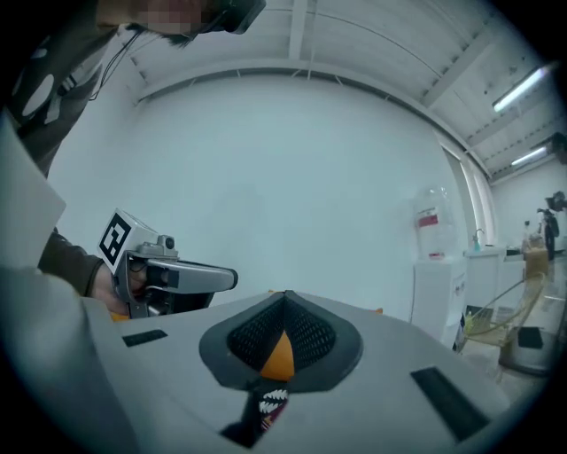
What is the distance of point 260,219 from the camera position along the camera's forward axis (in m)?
0.693

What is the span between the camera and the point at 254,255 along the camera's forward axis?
65.9cm

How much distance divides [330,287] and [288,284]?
0.753 feet

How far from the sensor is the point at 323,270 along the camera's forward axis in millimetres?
668

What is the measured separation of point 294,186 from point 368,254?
584 millimetres

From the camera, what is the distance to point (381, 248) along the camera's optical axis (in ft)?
2.329

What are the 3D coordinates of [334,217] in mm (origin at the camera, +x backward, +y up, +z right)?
(-724, 49, 280)

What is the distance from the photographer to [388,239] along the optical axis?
28.46 inches

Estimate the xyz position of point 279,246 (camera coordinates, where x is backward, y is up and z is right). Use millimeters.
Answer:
(-675, -100, -26)

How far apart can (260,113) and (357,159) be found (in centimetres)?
79.8

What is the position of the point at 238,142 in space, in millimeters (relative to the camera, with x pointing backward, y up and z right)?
(-774, 556, -303)

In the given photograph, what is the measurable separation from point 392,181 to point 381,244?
0.499 m

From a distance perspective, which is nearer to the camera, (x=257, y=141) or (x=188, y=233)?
(x=188, y=233)

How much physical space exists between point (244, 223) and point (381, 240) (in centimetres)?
81.6

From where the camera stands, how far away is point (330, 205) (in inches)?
28.98

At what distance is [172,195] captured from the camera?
683mm

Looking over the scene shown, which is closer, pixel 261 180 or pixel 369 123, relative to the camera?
pixel 261 180

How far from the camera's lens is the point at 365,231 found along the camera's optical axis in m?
0.723

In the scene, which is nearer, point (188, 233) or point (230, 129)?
point (188, 233)

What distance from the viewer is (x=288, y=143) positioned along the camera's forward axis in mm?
795

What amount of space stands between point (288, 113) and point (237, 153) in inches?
21.16
